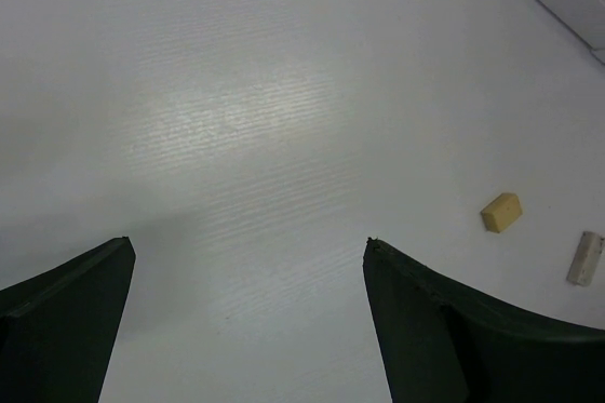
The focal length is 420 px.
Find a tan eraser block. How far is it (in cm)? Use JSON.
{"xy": [502, 211], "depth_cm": 36.4}
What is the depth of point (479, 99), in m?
0.355
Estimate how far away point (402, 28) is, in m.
0.319
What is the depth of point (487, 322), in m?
0.073
